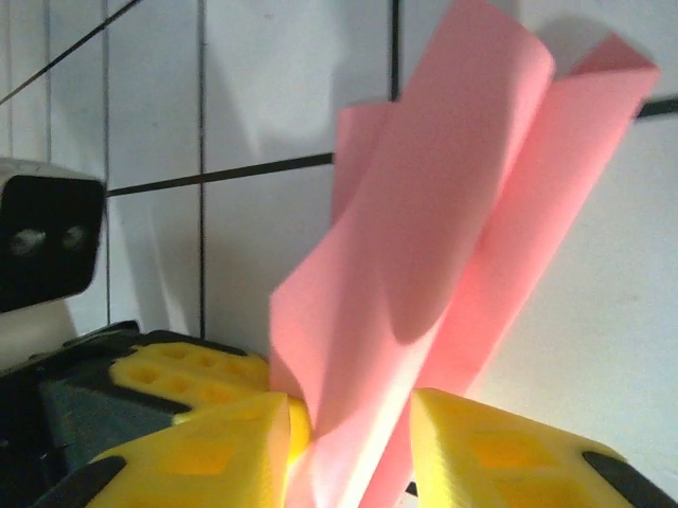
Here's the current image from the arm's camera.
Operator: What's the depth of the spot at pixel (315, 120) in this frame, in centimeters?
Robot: 14.3 centimeters.
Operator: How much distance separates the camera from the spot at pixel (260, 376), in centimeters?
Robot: 14.4 centimeters.
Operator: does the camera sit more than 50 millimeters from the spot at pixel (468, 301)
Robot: Yes.
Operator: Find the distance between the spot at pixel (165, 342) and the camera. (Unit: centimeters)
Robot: 15.6 centimeters.
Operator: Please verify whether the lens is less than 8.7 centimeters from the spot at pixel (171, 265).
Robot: No.
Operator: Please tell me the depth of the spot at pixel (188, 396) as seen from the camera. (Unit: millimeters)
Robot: 123 millimeters.
